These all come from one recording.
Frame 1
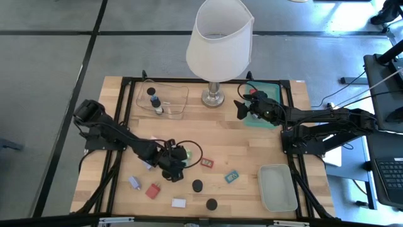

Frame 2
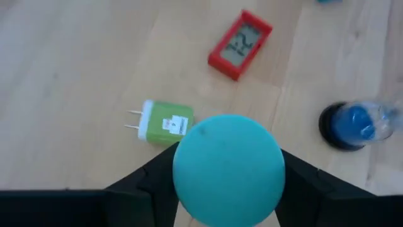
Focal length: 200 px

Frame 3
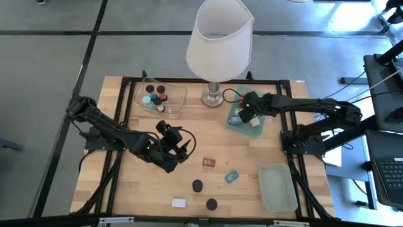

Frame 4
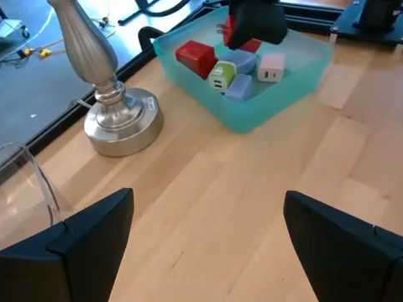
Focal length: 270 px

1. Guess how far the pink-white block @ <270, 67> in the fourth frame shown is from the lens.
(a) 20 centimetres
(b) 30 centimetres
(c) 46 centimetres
c
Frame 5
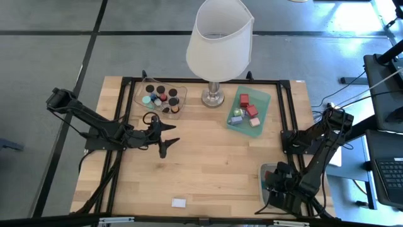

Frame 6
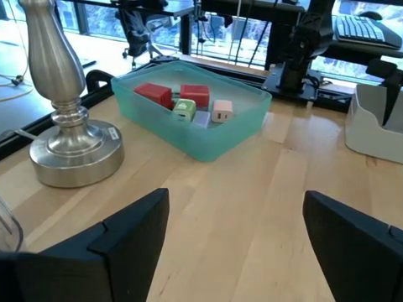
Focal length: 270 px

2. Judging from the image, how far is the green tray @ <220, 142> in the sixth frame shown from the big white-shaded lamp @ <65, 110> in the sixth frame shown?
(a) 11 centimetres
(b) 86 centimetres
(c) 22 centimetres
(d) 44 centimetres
c
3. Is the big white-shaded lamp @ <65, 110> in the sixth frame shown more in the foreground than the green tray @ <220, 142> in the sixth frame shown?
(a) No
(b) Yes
b
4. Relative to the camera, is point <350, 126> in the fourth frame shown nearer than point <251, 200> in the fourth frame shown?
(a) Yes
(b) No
b
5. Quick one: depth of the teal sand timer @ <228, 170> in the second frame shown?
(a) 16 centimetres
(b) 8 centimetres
b
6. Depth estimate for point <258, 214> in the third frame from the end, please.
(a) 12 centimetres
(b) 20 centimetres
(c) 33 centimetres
c
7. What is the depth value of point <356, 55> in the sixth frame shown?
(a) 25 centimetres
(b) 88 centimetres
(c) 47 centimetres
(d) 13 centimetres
b
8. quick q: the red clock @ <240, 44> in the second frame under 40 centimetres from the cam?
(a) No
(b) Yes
b
